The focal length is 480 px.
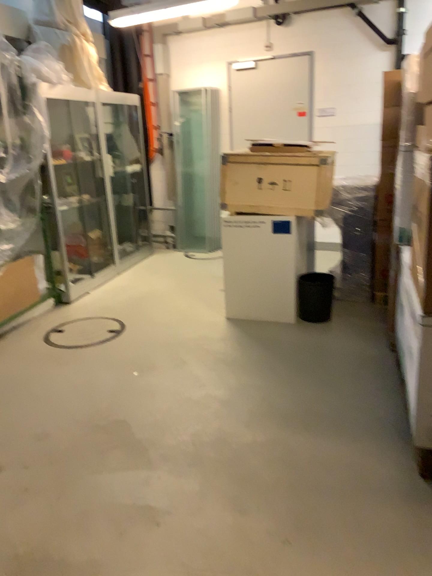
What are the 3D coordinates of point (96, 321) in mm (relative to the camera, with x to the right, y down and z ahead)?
(-1015, 344, 4125)

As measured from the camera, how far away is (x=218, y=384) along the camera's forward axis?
3002mm

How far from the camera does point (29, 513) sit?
6.73 ft

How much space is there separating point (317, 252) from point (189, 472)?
2824 mm

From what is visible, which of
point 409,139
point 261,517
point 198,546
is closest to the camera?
point 198,546

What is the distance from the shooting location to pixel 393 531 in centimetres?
186

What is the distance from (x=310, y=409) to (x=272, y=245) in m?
1.52

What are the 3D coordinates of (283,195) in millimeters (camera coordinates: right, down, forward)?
(523, -656, 3672)

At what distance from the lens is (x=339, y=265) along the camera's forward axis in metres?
4.44

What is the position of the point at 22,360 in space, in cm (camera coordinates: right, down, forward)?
(-140, 57, 350)

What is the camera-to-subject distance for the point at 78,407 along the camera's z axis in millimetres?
2844

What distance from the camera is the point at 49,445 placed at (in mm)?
2508

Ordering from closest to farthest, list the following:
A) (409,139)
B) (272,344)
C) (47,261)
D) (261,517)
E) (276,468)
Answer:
1. (261,517)
2. (276,468)
3. (409,139)
4. (272,344)
5. (47,261)

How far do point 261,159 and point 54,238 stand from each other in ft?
7.07

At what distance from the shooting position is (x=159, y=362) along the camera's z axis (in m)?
3.36

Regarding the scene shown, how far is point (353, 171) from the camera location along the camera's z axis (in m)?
4.09

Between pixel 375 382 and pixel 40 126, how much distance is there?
3495mm

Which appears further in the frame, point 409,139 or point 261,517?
point 409,139

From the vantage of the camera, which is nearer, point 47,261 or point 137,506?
point 137,506

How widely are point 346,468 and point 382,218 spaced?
232 cm

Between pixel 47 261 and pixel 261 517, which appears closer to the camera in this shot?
pixel 261 517

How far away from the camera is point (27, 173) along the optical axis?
425cm

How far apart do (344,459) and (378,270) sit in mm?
2202
